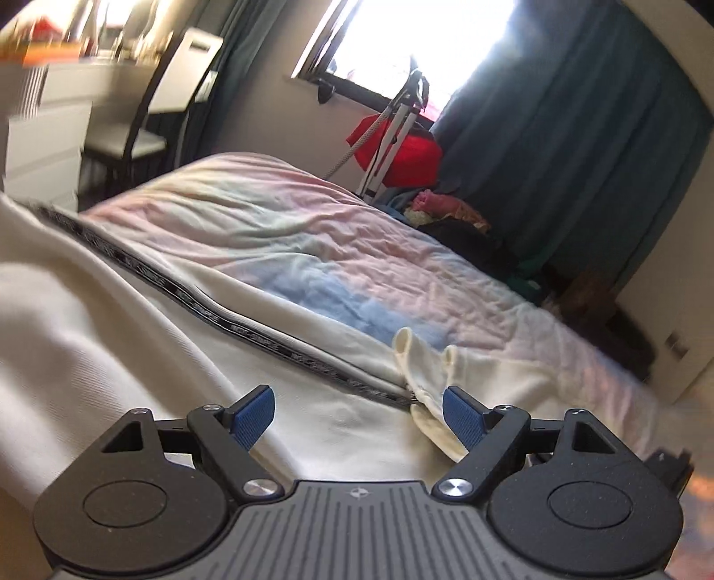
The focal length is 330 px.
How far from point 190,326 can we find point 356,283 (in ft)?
0.87

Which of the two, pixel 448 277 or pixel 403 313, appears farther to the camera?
pixel 448 277

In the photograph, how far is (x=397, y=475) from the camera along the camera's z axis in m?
0.23

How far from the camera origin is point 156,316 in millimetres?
186

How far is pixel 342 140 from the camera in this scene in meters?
1.60

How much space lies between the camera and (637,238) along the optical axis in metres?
1.59

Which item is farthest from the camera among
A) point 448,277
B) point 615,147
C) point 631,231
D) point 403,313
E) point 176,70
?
point 631,231

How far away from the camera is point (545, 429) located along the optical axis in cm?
8.7

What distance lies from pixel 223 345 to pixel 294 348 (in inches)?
2.39

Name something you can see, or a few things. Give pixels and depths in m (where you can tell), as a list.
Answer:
- stand (390, 147)
- cream garment (134, 335): 0.174 m
- white chair (179, 89): 0.972 m

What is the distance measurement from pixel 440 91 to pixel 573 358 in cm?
152.0

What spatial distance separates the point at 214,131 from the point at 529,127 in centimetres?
171.4

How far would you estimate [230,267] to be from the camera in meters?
0.33

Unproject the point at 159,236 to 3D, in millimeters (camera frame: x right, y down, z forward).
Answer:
(-216, -82, 306)

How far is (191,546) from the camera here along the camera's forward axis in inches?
1.60

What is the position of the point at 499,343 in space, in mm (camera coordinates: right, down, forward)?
(244, 54, 549)

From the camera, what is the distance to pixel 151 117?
1.32 metres

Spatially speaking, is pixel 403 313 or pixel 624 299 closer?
pixel 403 313
